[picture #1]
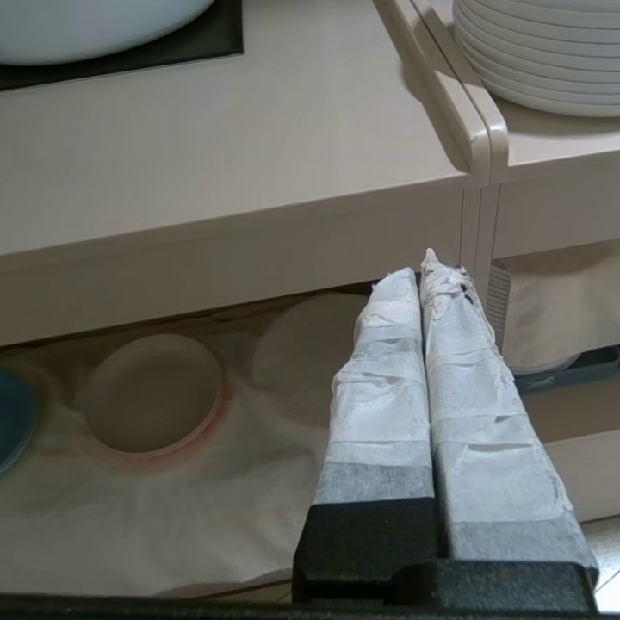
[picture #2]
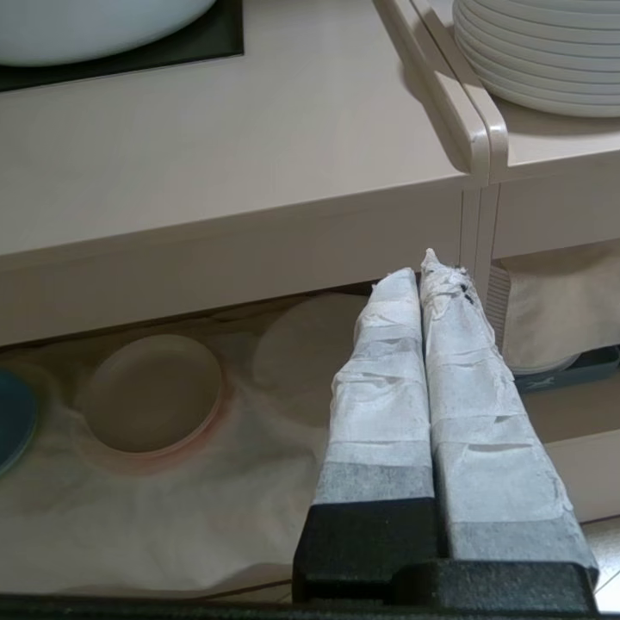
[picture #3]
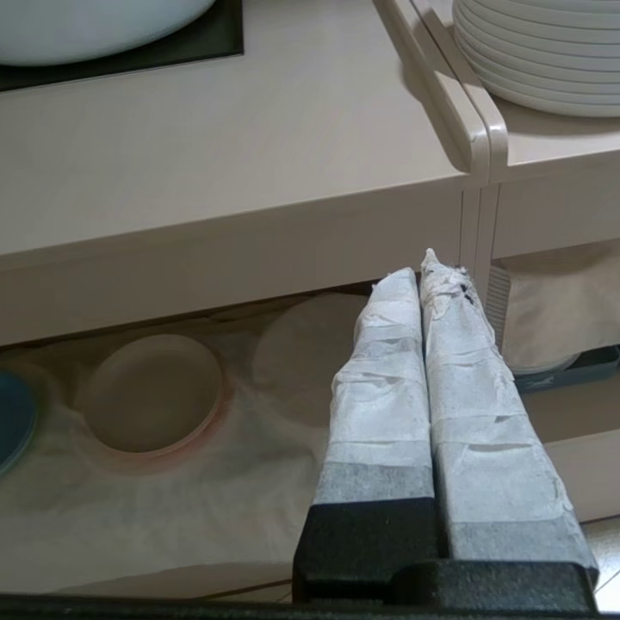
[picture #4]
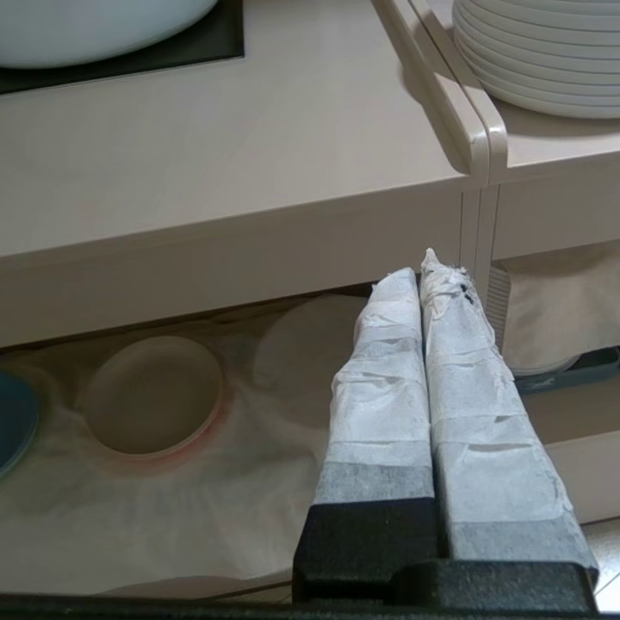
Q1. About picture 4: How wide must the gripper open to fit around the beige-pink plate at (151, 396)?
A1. Roughly 8 inches.

